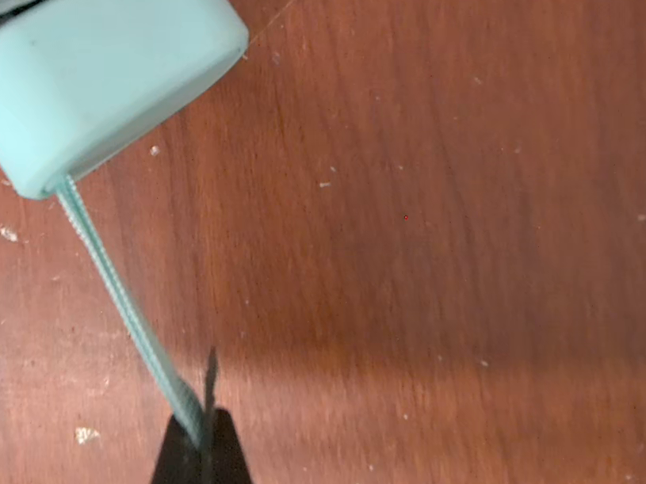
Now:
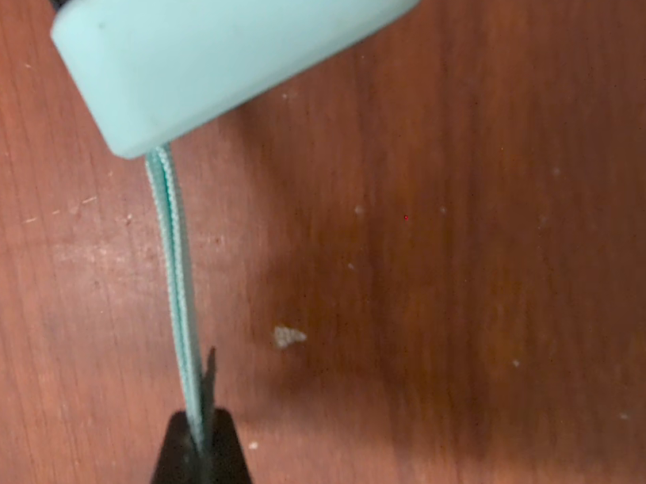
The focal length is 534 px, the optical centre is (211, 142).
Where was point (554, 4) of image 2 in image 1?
[237, 195]
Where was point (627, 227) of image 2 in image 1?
[294, 335]
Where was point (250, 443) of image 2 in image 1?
out of view
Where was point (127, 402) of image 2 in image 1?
out of view
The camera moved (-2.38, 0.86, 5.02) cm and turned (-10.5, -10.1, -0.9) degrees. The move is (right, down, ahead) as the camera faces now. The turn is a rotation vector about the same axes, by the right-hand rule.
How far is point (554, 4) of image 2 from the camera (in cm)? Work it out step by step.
In image 1: (237, 195)
Lens distortion: small, but non-square pixels can throw off triangulation
Depth: about 8.5 cm
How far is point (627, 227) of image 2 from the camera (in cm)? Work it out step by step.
In image 1: (294, 335)
Lens distortion: small, but non-square pixels can throw off triangulation
Depth: about 8.9 cm
